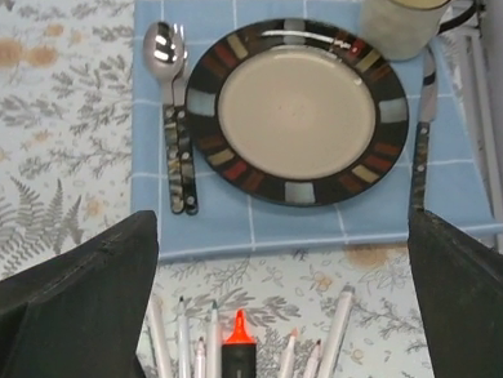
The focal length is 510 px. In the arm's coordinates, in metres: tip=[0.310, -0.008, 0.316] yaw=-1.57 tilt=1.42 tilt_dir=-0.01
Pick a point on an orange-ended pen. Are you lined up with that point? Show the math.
Orange-ended pen: pixel (240, 347)
Going straight down, the gripper lands at: (254, 370)
Gap right in the picture ≈ -0.012 m
Gap up in the picture ≈ 0.016 m
Picture right, in the arm's axes = (cos(yaw), sin(yaw)) = (cos(-1.57), sin(-1.57)) = (0.001, -1.000)
Picture up, in the arm's axes = (-sin(yaw), cos(yaw)) = (1.000, 0.001)
Move = gap right × picture right + gap up × picture up = -0.012 × (0.001, -1.000) + 0.016 × (1.000, 0.001) = (0.016, 0.012) m
Goal = tip + move = (0.310, -0.008) + (0.016, 0.012) = (0.326, 0.004) m
Distance to move = √(0.016² + 0.012²) = 0.02000 m
Lined up (within 0.02 m)? 0.02000 ≥ 0.02, so no
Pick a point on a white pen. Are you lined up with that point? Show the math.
White pen: pixel (332, 345)
Going straight down, the gripper lands at: (254, 370)
Gap right in the picture ≈ 0.062 m
Gap up in the picture ≈ 0.021 m
Picture right, in the arm's axes = (cos(yaw), sin(yaw)) = (cos(-1.57), sin(-1.57)) = (0.001, -1.000)
Picture up, in the arm's axes = (-sin(yaw), cos(yaw)) = (1.000, 0.001)
Move = gap right × picture right + gap up × picture up = 0.062 × (0.001, -1.000) + 0.021 × (1.000, 0.001) = (0.021, -0.062) m
Goal = tip + move = (0.310, -0.008) + (0.021, -0.062) = (0.331, -0.070) m
Distance to move = √(0.021² + (-0.062)²) = 0.065 m
Lined up (within 0.02 m)? 0.065 ≥ 0.02, so no
